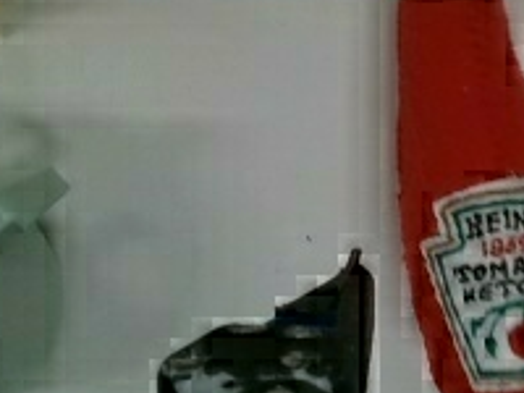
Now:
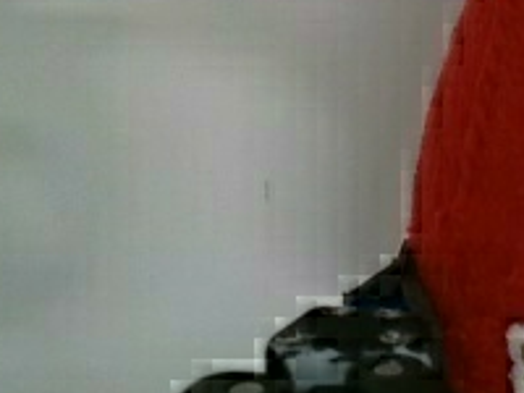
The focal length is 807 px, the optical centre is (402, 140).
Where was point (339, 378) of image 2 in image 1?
on the gripper
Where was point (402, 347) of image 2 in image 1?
on the gripper
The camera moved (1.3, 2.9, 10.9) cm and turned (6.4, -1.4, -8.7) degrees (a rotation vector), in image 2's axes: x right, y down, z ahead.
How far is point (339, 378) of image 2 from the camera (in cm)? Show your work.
Same point in image 1: it moves with the camera, so can't triangulate
Depth ≈ 11.1 cm
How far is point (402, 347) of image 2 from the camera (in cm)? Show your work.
Same point in image 1: it moves with the camera, so can't triangulate
Depth ≈ 11.7 cm
